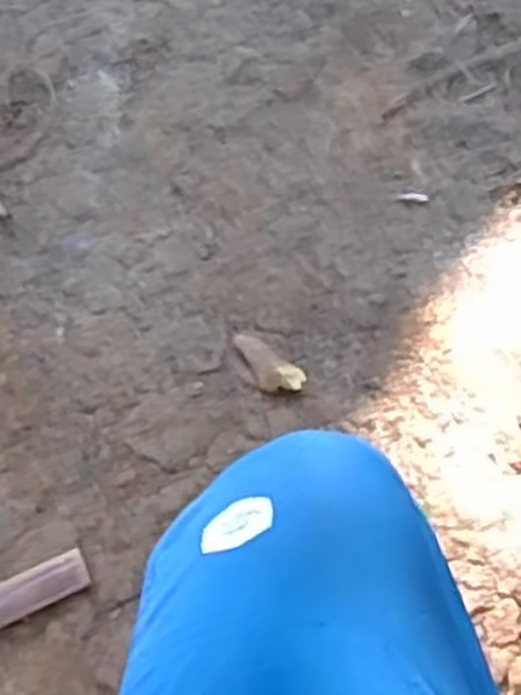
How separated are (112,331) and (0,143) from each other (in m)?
0.279

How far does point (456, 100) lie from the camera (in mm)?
1048

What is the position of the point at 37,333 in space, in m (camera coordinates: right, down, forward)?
(-0.222, -0.017, 0.972)

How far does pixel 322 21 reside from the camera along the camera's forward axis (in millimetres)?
1097

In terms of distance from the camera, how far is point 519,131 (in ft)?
3.375

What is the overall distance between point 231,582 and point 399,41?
75.7 cm

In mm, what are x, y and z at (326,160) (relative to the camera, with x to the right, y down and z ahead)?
(72, -205, 1022)

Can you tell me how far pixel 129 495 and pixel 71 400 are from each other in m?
0.113

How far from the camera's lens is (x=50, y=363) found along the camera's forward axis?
95.4cm

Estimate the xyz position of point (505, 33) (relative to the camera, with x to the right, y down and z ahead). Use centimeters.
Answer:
(28.8, -36.9, 107.2)

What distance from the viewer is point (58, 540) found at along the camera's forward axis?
0.884 meters

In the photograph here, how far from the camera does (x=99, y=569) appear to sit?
86.7 cm

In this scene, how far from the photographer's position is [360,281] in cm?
96.4

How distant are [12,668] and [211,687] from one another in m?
0.417

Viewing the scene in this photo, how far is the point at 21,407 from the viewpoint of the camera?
942 mm

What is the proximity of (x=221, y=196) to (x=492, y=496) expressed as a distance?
414mm

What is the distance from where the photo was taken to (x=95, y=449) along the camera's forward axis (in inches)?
36.13

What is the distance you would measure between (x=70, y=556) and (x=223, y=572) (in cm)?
36.6
